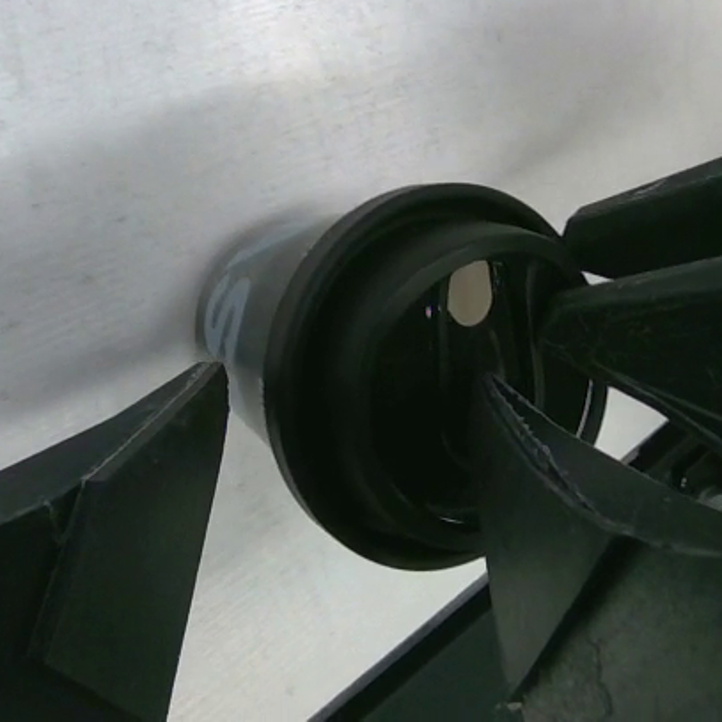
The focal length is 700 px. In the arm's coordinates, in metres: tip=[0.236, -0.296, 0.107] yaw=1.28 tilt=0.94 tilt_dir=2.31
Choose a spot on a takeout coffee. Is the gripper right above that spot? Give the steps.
Takeout coffee: at (389, 376)
Spot straight below the gripper: (345, 384)
Error right in the image ≈ 0.003 m
Error up in the image ≈ 0.004 m
Image right, in the arm's axes = (cos(yaw), sin(yaw)) = (cos(1.28), sin(1.28)) = (0.287, 0.958)
Image up, in the arm's axes = (-sin(yaw), cos(yaw)) = (-0.958, 0.287)
Move = error right * image right + error up * image up = 0.003 * (0.287, 0.958) + 0.004 * (-0.958, 0.287) = (-0.003, 0.004) m
Goal = tip + move = (0.236, -0.296) + (-0.003, 0.004) = (0.233, -0.292) m
Length of the move = sqrt((-0.003)^2 + 0.004^2) = 0.005 m
Lined up (within 0.02 m)? 0.005 < 0.02, so yes
